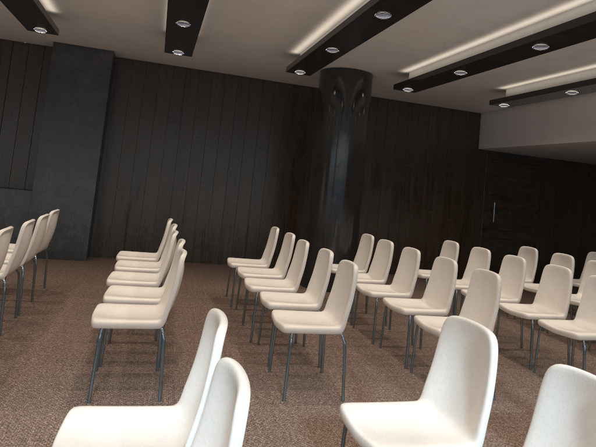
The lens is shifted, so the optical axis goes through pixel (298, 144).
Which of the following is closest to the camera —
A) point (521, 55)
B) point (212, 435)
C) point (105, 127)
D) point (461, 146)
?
point (212, 435)

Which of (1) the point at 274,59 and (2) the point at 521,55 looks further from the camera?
(1) the point at 274,59

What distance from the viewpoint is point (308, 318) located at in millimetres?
3765

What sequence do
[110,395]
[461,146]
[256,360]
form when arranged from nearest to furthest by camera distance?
[110,395] → [256,360] → [461,146]

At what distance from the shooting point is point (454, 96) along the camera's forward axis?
27.9 feet

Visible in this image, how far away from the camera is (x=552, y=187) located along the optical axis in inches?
402

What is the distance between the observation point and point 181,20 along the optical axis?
5059 millimetres

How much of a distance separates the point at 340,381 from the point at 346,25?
3.01 m

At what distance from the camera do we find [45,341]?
158 inches

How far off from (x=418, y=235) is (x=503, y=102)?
10.2ft

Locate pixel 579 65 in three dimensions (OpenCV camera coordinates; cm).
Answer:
(332, -93, 600)

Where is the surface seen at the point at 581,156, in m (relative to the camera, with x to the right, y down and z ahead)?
(5.14, 0.21, 9.24)

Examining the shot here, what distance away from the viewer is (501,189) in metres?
9.92

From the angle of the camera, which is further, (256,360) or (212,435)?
(256,360)

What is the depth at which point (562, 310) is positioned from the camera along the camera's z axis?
476 cm

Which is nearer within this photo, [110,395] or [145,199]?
[110,395]

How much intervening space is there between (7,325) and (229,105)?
16.2 ft

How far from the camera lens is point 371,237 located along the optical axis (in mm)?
6271

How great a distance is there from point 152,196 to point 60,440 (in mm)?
6570

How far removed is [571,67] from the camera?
6.11m

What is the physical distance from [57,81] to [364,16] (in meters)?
5.15

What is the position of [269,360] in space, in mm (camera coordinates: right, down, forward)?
(-224, 1675, 3959)

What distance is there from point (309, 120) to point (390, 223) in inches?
93.8
